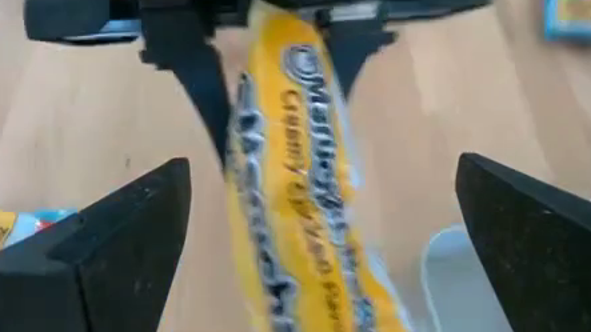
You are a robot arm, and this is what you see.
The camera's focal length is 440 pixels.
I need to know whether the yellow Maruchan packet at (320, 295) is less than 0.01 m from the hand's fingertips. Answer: No
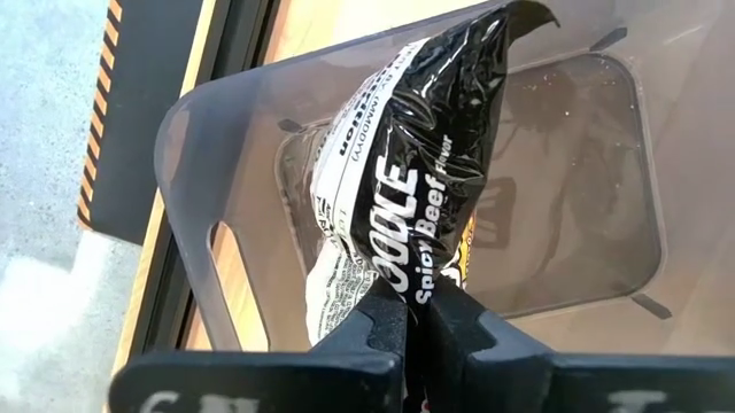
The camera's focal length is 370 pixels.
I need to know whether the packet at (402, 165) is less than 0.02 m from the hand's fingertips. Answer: No
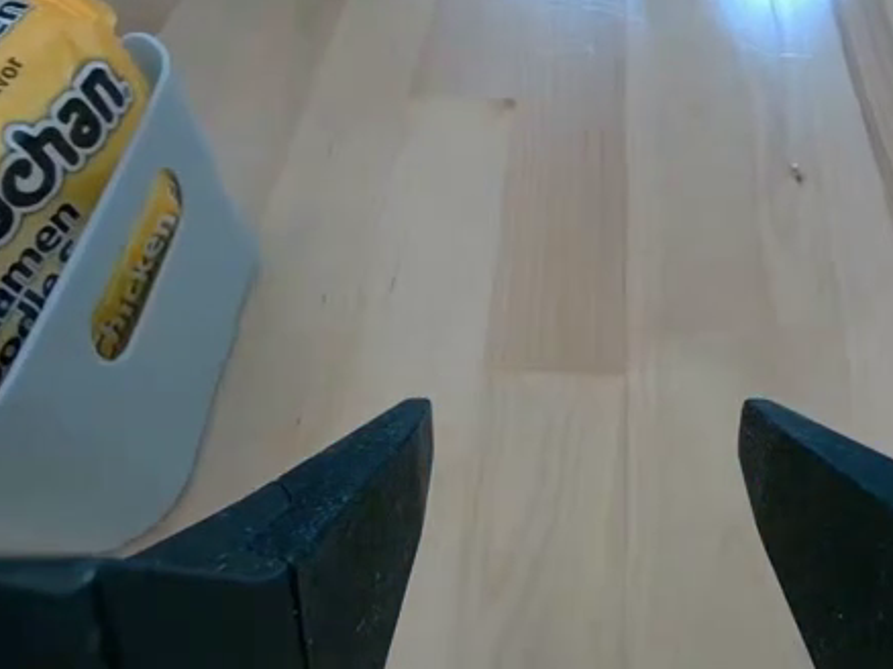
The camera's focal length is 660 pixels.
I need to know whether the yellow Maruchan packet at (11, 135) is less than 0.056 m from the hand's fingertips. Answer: No
